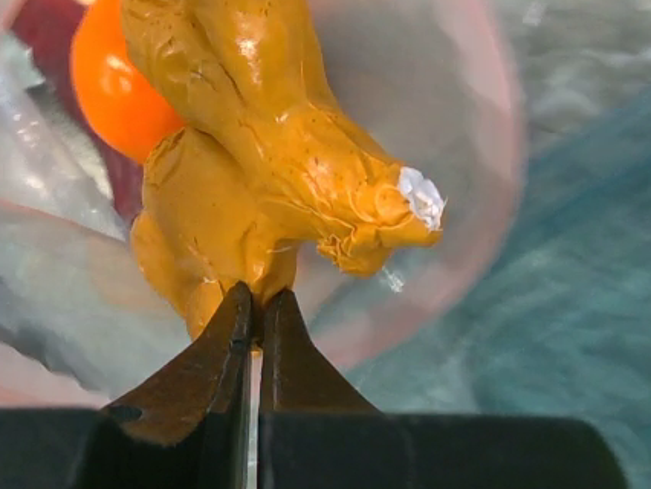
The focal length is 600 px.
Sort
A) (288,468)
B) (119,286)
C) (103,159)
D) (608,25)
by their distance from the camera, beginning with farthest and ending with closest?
(119,286) → (103,159) → (608,25) → (288,468)

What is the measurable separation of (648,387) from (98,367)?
0.335m

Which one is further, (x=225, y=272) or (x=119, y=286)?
(x=119, y=286)

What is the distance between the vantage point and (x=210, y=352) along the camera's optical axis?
0.327ft

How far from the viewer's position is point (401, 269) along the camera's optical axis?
0.266 m

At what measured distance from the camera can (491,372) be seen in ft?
0.835

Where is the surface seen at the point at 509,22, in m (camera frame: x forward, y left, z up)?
(0.218, -0.066, 0.080)

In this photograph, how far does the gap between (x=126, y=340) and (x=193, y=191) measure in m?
0.276

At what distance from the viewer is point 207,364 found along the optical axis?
94mm

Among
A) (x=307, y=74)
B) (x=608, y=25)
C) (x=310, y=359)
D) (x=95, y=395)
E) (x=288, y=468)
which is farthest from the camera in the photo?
(x=95, y=395)

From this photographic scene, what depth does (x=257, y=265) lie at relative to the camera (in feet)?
0.440

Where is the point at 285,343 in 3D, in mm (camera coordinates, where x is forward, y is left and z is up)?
(105, 7, -17)

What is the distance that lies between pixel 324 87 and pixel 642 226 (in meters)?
0.141

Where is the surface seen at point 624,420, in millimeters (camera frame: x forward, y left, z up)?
(230, -110, -65)

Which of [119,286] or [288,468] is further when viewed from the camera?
[119,286]

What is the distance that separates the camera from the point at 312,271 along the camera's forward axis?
0.960 ft

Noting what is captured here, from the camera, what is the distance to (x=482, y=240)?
0.243 meters

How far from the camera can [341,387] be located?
0.087m

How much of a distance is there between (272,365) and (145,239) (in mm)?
85

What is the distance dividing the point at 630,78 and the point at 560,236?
0.193 ft

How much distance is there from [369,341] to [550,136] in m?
0.122

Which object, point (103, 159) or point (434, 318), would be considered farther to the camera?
point (103, 159)

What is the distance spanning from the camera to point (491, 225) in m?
0.240
